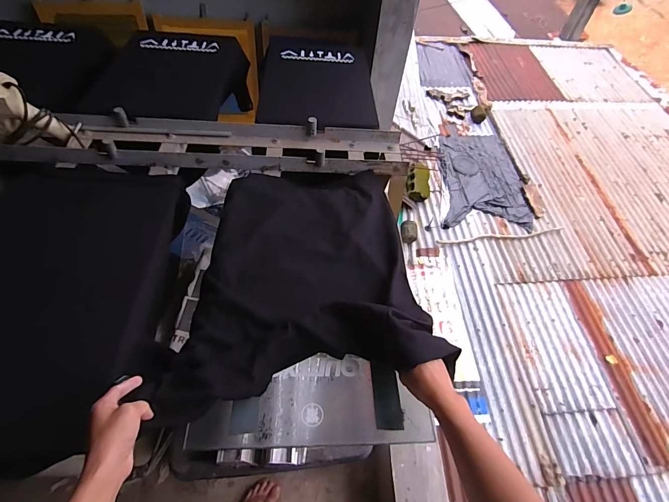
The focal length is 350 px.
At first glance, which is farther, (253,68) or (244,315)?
(253,68)

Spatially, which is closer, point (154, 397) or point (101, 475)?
point (101, 475)

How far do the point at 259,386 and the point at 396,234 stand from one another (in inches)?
18.30

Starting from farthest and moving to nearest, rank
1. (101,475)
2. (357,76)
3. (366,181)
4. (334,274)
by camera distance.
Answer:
(357,76), (366,181), (334,274), (101,475)

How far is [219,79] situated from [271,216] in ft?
3.475

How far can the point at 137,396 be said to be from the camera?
1.732ft

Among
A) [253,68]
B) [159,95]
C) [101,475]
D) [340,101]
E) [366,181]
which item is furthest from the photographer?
[253,68]

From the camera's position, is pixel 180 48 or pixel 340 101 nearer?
pixel 340 101

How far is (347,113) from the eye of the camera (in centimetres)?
125.1

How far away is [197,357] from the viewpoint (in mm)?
613

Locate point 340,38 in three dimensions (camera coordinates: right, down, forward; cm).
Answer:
(3.5, -130.3, 214.9)

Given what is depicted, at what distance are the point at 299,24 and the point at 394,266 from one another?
2067 millimetres

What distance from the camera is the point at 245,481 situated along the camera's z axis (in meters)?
1.358

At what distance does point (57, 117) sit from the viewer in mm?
974

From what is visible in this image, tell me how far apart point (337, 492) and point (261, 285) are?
106.4 cm

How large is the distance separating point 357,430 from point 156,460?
840 mm

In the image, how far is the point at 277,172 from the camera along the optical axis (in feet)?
3.320

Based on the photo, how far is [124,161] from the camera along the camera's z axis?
38.00 inches

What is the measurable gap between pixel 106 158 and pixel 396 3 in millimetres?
1440

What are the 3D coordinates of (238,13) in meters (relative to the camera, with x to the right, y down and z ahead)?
(-0.579, -1.439, 2.124)

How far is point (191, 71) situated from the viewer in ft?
5.181

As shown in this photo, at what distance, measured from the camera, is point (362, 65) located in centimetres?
151.1

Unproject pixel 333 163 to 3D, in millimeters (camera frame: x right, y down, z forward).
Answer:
(-4, -254, 1018)
